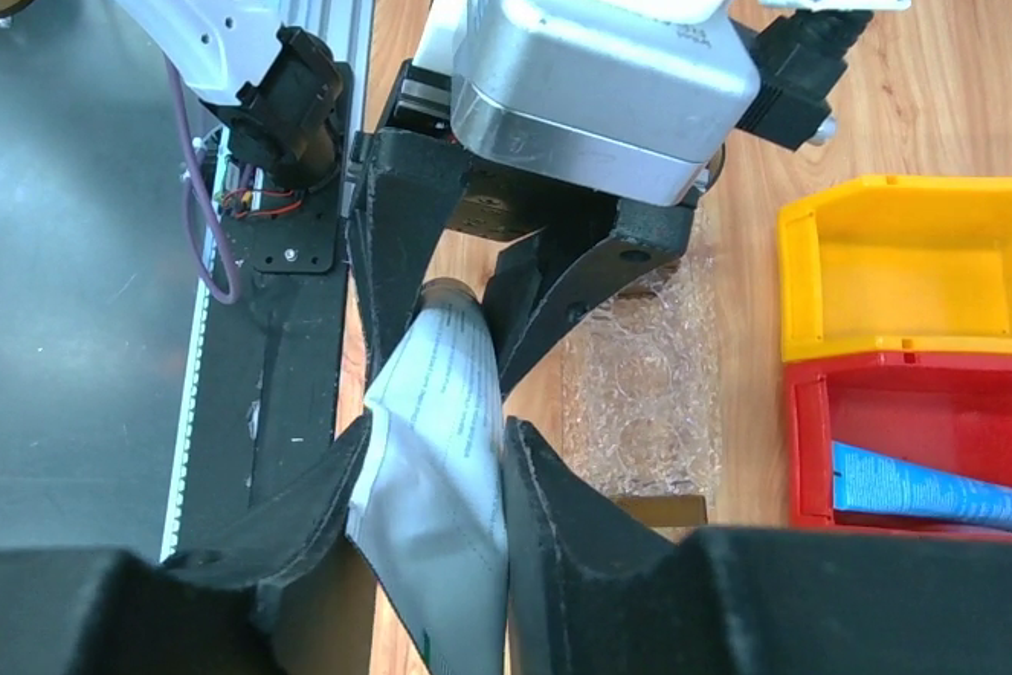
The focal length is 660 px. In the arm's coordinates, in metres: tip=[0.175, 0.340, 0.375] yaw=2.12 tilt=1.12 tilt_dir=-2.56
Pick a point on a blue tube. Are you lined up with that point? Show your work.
Blue tube: pixel (886, 484)
Where the gripper would land if lowered straight down: (472, 494)
Error right in the picture ≈ 0.273 m
Error up in the picture ≈ 0.001 m
Picture right, in the arm's axes = (cos(yaw), sin(yaw)) = (cos(2.12), sin(2.12)) = (-0.522, 0.853)
Picture up, in the arm's axes = (-sin(yaw), cos(yaw)) = (-0.853, -0.522)
Move = error right × picture right + error up × picture up = 0.273 × (-0.522, 0.853) + 0.001 × (-0.853, -0.522) = (-0.143, 0.232) m
Target = tip + move = (0.175, 0.340) + (-0.143, 0.232) = (0.032, 0.572) m
Distance to move = √((-0.143)² + 0.232²) = 0.273 m
Lined up (within 0.02 m)? 0.273 ≥ 0.02, so no
